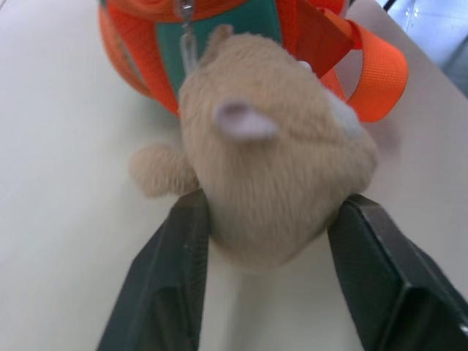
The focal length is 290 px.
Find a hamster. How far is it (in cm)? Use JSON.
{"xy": [270, 153], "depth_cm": 7.7}
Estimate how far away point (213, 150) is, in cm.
8.1
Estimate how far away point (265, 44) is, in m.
0.093
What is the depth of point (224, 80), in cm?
8.6
